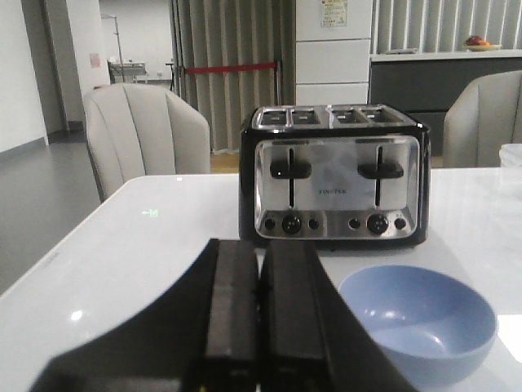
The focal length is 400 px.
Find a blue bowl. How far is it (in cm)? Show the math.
Location: (432, 324)
Opposite edges: (382, 265), (472, 371)
Size in the image = √((472 − 382)² + (371 − 265)²) = 139 px
True size ≈ 13.0 cm
Depth = focal length × true size / size in the image = 400 × 13.0 / 139 = 37.4 cm
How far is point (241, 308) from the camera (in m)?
0.09
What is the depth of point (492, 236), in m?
0.60
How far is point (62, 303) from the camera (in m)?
0.47
